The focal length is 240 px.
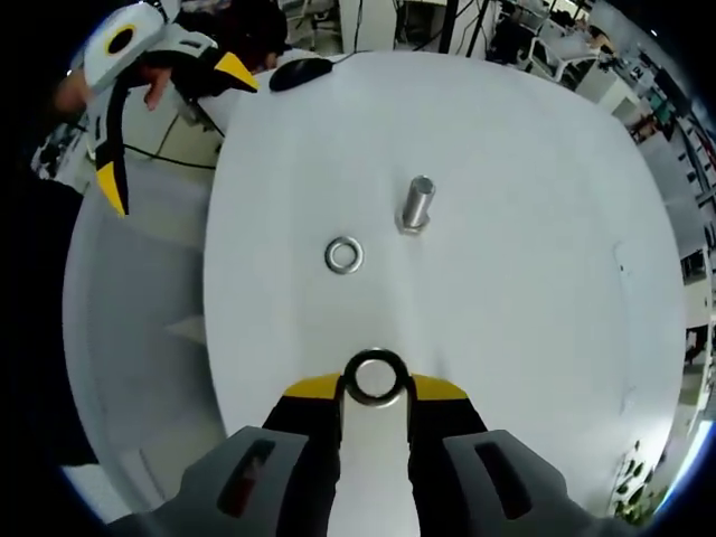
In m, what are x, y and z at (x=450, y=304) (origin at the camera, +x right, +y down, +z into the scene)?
(0.077, 0.029, 0.207)

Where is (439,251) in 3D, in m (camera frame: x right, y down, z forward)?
(0.069, -0.021, 0.218)

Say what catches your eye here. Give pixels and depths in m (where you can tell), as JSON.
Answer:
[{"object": "black mouse", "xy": [300, 69]}, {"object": "large steel bolt", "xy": [417, 204], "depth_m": 0.174}, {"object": "loose washer", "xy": [345, 255], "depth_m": 0.219}]

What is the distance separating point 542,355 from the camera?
7.54 inches

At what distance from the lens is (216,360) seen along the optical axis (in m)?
0.200

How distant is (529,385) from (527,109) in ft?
1.435

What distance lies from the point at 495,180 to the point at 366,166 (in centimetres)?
15.2

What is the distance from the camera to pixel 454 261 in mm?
215

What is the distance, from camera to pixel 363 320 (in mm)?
206

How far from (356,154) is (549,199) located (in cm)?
25.4

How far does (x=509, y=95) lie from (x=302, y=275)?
46.0 centimetres

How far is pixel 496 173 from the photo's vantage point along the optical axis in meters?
0.237

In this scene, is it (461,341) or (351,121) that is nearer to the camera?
(461,341)

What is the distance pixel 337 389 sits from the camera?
0.284 ft

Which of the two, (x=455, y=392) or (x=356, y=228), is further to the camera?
(x=356, y=228)

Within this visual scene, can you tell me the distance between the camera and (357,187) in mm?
234

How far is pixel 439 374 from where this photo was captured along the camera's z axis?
0.194 metres

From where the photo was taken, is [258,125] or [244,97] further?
[244,97]
